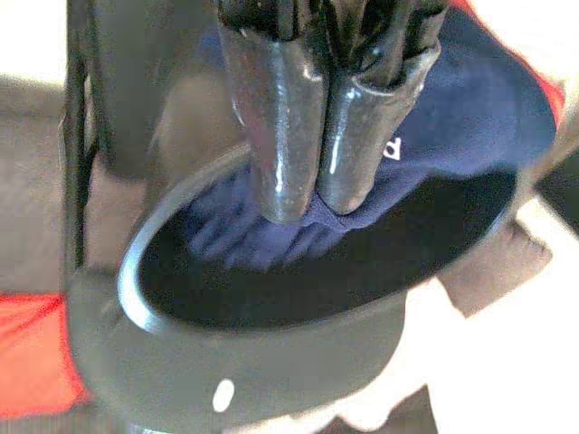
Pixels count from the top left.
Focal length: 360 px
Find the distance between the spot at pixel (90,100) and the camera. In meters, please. 0.390 meters
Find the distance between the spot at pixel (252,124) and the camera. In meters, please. 0.065 meters
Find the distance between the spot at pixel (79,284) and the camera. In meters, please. 0.330 meters
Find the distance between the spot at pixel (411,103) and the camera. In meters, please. 0.064 meters
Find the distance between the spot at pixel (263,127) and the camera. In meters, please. 0.064 meters
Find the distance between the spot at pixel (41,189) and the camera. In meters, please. 0.485 meters
